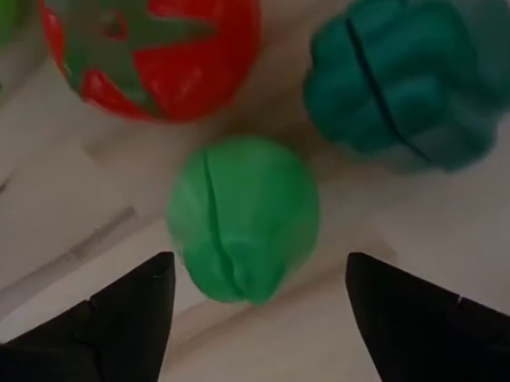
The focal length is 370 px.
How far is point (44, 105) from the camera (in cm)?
13.8
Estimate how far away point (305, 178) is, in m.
0.112
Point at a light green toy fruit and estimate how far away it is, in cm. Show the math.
Location: (242, 206)
Opposite edges: (211, 147), (280, 284)
Apparent size = sqrt((280 - 211)**2 + (284 - 147)**2) = 153 px
Physical size ~ 4.3 cm
Depth = focal length * physical size / apparent size = 370 * 4.3 / 153 = 10.4 cm
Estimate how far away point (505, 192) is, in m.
0.126
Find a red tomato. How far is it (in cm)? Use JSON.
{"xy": [192, 72], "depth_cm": 8.2}
